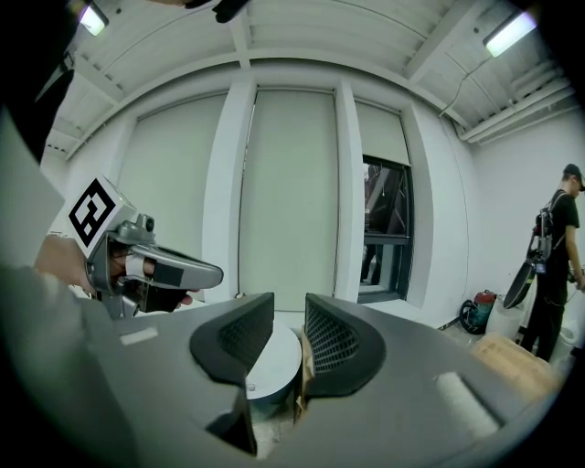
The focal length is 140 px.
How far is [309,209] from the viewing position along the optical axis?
106.9 cm

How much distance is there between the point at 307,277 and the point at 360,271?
0.411 metres

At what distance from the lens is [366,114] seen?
1.111 m

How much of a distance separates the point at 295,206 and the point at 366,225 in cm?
78.3

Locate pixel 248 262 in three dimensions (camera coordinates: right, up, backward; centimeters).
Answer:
(-35.5, -26.8, -104.6)

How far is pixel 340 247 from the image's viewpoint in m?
1.042

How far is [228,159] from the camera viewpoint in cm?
87.6

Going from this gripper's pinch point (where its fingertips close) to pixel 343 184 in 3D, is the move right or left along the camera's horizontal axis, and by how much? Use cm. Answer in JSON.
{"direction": "right", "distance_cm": 40.2}

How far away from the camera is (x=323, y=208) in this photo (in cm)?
107.4

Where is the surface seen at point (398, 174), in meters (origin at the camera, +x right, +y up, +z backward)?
(1.203, 0.630, -1.292)

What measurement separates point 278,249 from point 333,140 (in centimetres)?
106.6

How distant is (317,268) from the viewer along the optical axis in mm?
1072

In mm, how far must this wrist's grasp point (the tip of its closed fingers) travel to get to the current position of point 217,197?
965

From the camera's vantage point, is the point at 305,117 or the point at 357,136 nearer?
the point at 357,136

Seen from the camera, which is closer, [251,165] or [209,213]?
[209,213]

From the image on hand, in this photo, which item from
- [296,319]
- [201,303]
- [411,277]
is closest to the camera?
[201,303]

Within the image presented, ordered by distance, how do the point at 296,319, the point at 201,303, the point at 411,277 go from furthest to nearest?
the point at 411,277 → the point at 296,319 → the point at 201,303

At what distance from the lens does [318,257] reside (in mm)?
1072

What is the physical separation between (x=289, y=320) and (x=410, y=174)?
1.842 meters

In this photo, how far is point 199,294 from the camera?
3.282 ft

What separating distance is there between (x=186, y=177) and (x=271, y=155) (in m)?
0.783

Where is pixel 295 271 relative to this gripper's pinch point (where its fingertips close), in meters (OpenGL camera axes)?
(0.028, -0.288, -0.958)

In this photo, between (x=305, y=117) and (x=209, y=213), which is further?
(x=305, y=117)

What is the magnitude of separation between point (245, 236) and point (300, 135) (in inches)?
38.40

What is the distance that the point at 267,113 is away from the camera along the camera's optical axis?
1.055m

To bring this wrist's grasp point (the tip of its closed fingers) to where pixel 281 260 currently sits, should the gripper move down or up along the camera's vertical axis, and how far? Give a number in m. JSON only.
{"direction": "down", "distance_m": 0.190}

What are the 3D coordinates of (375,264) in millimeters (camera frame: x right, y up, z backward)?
(923, -400, -1388)
